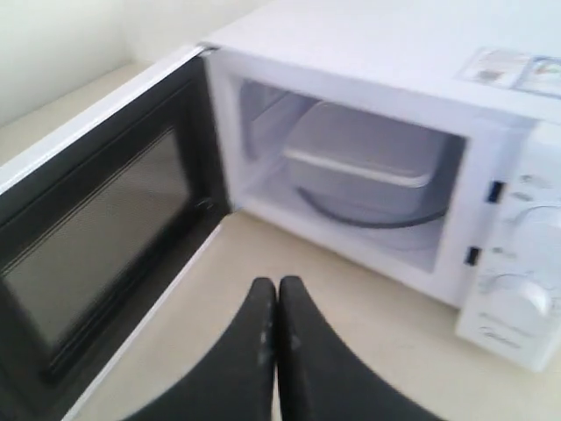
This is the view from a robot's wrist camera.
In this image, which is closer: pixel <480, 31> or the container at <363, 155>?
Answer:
pixel <480, 31>
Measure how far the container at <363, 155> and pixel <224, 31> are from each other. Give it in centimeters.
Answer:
approximately 21.9 cm
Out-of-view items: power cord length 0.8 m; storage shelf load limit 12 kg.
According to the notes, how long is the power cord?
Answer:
The power cord is 0.8 m long.
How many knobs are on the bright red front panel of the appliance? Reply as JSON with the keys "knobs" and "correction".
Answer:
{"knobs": 2, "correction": "The front panel is white, not bright red."}
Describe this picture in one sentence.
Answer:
A white microwave with its door open sits on a beige surface with a pale container inside it, and dark gripper fingers reach in from the bottom of the view.
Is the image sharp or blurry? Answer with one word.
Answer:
Blurry
